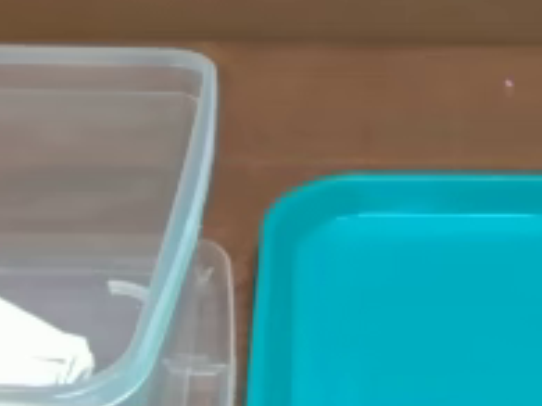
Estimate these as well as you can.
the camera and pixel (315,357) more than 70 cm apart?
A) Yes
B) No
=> B) No
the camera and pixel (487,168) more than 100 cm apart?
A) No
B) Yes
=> A) No
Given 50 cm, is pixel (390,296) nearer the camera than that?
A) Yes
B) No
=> A) Yes
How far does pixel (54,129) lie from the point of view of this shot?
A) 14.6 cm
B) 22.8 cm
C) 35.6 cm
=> C) 35.6 cm
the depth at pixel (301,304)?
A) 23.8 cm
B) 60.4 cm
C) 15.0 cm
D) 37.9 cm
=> D) 37.9 cm
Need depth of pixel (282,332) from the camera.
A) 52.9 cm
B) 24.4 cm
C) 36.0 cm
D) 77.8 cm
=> C) 36.0 cm
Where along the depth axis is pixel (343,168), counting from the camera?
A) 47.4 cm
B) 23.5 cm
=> A) 47.4 cm
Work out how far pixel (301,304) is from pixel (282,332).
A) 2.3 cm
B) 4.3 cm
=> A) 2.3 cm
